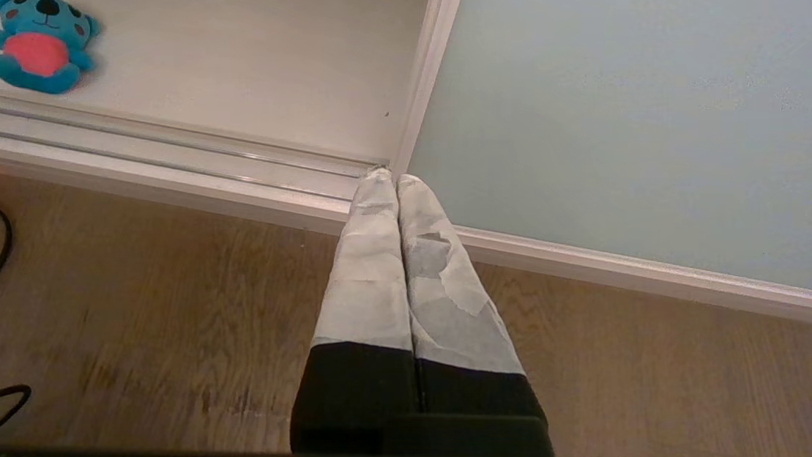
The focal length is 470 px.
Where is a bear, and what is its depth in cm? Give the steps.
Position in the image: (35, 46)
Edges: (11, 84), (61, 0)
Span in the image = √((61 − 11)² + (84 − 0)²) = 98 px
Actual span ≈ 15.6 cm
Depth = focal length × actual span ÷ span in the image = 470 × 15.6 ÷ 98 = 74.8 cm
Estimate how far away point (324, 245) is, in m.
0.761
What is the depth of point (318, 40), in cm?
82.8
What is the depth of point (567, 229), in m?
0.650
